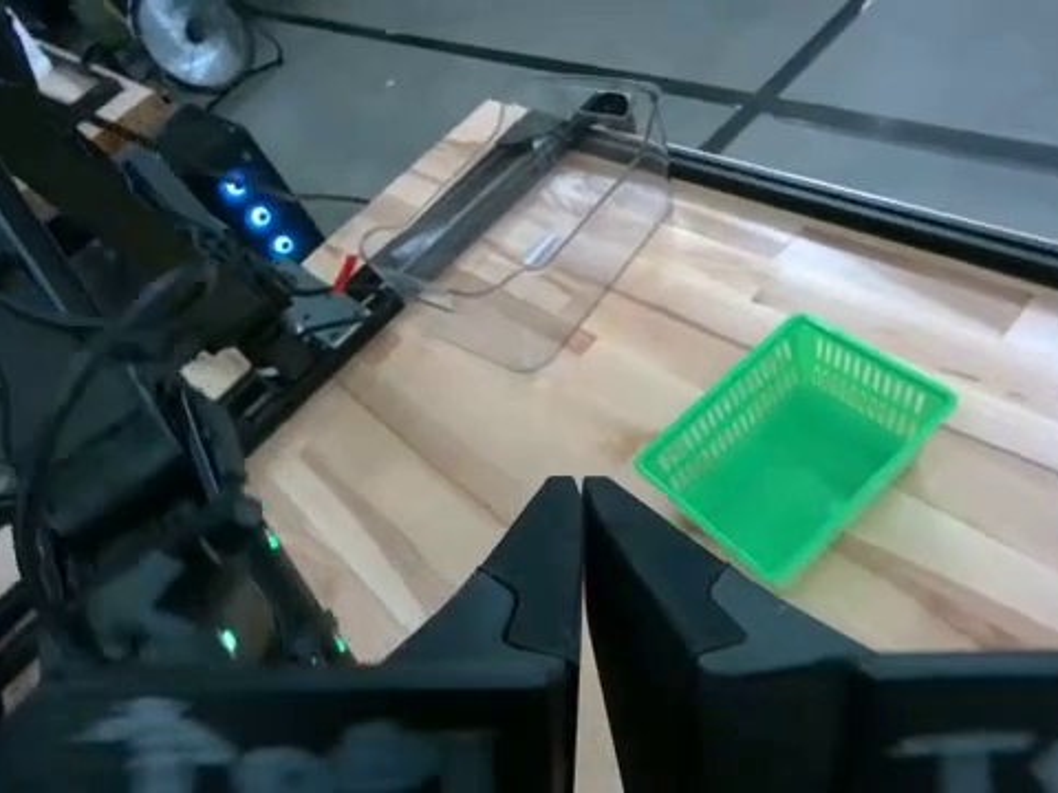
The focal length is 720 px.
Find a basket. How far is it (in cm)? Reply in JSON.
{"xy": [803, 441], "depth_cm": 46.7}
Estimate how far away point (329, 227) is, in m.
2.503
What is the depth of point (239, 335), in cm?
61.4
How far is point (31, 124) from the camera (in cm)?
38.7
